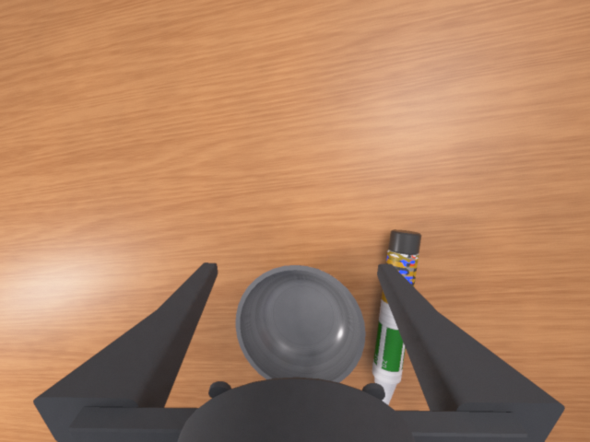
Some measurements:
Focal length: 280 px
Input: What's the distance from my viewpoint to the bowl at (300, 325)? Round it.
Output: Roughly 0.19 m
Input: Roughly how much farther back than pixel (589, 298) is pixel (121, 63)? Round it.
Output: Roughly 0.04 m
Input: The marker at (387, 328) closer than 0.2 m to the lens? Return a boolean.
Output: True
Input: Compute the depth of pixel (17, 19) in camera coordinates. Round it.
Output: Roughly 0.22 m
